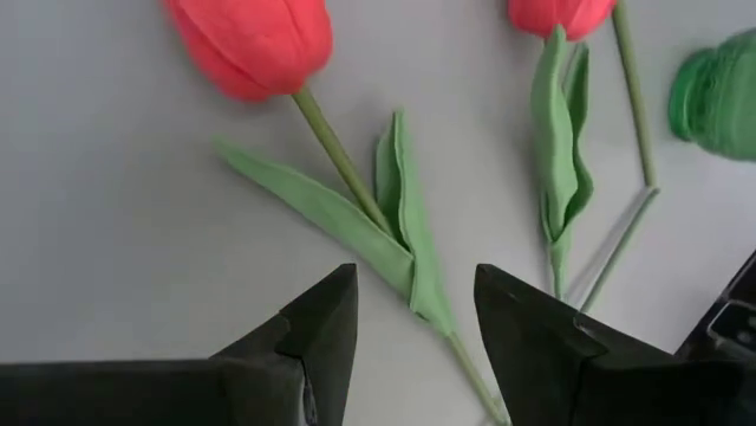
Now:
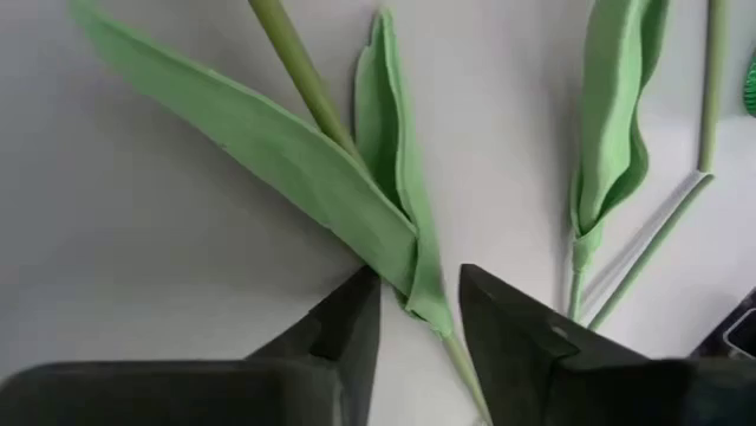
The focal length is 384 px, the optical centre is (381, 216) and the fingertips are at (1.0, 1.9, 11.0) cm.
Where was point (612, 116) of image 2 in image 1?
[557, 154]
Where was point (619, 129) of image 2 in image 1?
[565, 163]
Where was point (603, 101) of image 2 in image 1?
[547, 144]
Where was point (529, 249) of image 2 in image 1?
[514, 256]
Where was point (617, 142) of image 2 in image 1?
[565, 172]
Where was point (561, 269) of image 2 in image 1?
[544, 271]
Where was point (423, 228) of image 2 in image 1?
[419, 255]
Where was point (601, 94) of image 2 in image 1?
[546, 139]
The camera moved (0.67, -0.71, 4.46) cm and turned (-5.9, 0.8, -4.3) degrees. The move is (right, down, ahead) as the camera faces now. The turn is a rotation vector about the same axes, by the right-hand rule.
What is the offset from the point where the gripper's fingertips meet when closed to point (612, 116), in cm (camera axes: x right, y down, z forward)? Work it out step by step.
Same point in image 1: (557, 154)
Lens distortion: small
Corrected for the turn = (557, 154) rotated by (5.9, -0.8, 4.3) degrees = (560, 127)
Parallax in x = 560 - 612 = -52 px
Pixels from centre = 560 - 381 = 179 px
Depth = (focal length * move right - pixels from centre * move ahead) / parallax = (384 * 0.67 - 179 * 4.46) / (-52) = (257.28 - 798.34) / (-52) = -541.06 / (-52) = 10.4 cm
Right of the camera = (x - centre x) * depth / focal length = (612 - 381) * 10.4 / 384 = 6.3 cm
Down from the camera = (y - centre y) * depth / focal length = (116 - 216) * 10.4 / 384 = -2.7 cm
Offset = (right, down, depth) - fingertips = (6.3, -2.7, 10.4) - (1.0, 1.9, 11.0) = (5.3, -4.6, -0.6) cm
Is that point where the fingertips would close? no
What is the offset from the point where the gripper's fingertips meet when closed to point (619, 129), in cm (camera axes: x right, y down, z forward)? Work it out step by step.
Same point in image 1: (565, 163)
Lens distortion: small
Corrected for the turn = (565, 163) rotated by (5.9, -0.8, 4.3) degrees = (567, 137)
Parallax in x = 567 - 619 = -52 px
Pixels from centre = 567 - 381 = 186 px
Depth = (focal length * move right - pixels from centre * move ahead) / parallax = (384 * 0.67 - 186 * 4.46) / (-52) = (257.28 - 829.56) / (-52) = -572.28 / (-52) = 11.0 cm
Right of the camera = (x - centre x) * depth / focal length = (619 - 381) * 11.0 / 384 = 6.8 cm
Down from the camera = (y - centre y) * depth / focal length = (129 - 216) * 11.0 / 384 = -2.5 cm
Offset = (right, down, depth) - fingertips = (6.8, -2.5, 11.0) - (1.0, 1.9, 11.0) = (5.8, -4.4, 0.0) cm
Is that point where the fingertips would close? no
